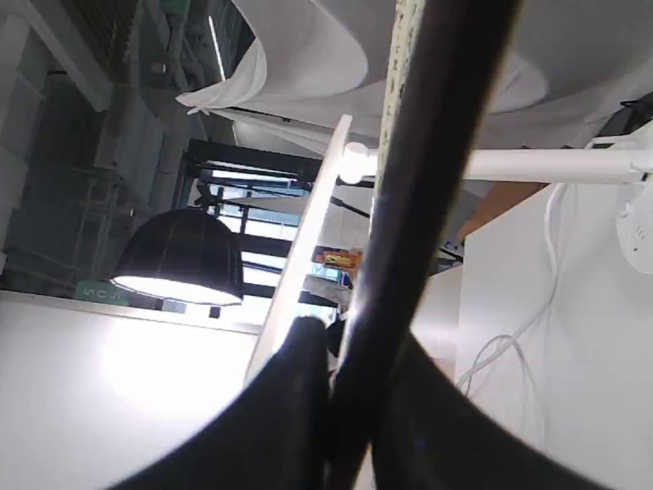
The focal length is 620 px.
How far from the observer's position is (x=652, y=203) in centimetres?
54.4

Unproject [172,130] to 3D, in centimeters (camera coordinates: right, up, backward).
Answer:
(-157.1, 117.1, -629.2)

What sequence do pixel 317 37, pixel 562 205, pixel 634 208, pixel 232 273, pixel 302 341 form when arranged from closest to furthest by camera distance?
pixel 302 341 < pixel 634 208 < pixel 562 205 < pixel 317 37 < pixel 232 273

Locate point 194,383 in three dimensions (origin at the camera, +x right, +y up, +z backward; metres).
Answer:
(-0.822, -0.864, -3.952)

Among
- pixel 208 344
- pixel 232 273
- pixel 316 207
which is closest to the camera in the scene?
pixel 316 207

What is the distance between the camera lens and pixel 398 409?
0.08 metres

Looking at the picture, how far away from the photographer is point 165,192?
615.4cm

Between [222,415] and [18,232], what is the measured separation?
495.4cm

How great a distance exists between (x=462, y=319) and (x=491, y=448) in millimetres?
1171

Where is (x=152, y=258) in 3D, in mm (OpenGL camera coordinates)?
(-997, -78, -3576)

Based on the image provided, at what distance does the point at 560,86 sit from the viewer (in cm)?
214.2

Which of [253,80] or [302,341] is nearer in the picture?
[302,341]

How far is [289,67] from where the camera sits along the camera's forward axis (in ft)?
7.29

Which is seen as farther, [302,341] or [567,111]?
[567,111]

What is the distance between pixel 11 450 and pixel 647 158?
4.15m

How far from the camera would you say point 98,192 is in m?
5.53

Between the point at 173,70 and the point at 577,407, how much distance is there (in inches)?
234.21

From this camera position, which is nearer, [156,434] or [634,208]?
[634,208]

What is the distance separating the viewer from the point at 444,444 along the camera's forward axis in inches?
2.81

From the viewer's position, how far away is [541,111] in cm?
230.8

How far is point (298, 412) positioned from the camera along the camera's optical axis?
81mm

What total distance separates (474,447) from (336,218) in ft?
9.73
